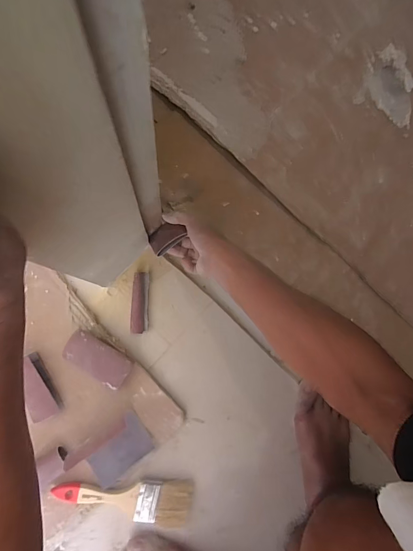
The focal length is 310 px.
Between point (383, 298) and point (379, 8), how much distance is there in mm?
565

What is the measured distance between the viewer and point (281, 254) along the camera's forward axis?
1.840 feet

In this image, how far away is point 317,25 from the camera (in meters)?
0.609

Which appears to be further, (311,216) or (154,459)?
(311,216)

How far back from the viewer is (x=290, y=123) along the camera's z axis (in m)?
0.572

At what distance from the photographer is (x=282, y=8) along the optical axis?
0.613 metres

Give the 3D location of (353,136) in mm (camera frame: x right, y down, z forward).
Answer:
(281, -265, 590)

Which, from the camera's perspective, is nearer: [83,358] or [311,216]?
[83,358]

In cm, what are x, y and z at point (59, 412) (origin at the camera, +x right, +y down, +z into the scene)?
(-22.8, 21.2, 48.0)

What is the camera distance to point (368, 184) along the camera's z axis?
23.02 inches

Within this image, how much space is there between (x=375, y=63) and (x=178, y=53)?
389 mm

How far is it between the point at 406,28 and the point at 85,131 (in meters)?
0.776

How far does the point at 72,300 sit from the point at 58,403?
15.8cm

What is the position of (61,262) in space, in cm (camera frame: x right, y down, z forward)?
(-13.2, -1.1, 28.2)

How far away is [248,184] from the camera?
1.831ft

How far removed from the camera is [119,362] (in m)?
0.479

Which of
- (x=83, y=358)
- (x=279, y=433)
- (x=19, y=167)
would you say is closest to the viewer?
(x=19, y=167)

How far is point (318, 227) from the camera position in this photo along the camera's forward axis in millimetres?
564

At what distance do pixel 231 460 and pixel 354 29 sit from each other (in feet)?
2.713

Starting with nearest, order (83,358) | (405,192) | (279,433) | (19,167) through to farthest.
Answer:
(19,167) < (83,358) < (279,433) < (405,192)

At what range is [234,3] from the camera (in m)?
0.599

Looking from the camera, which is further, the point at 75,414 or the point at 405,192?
the point at 405,192

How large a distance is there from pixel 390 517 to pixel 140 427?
0.411 meters
